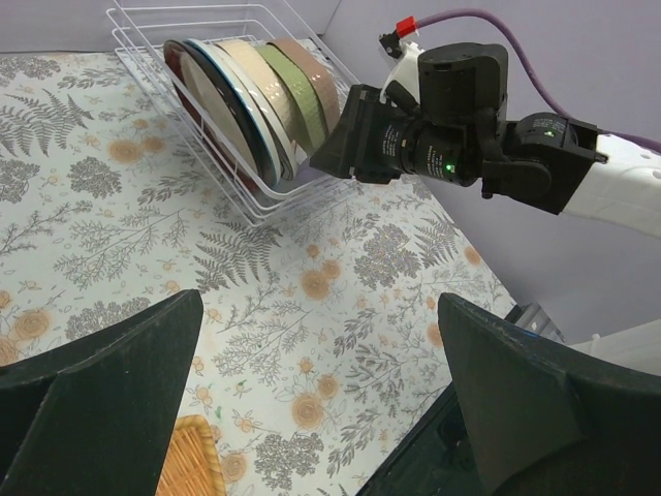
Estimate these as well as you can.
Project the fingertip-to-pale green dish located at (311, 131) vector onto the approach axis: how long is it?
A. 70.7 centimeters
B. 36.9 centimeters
B.
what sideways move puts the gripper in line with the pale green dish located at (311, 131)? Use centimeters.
1.5 centimeters to the left
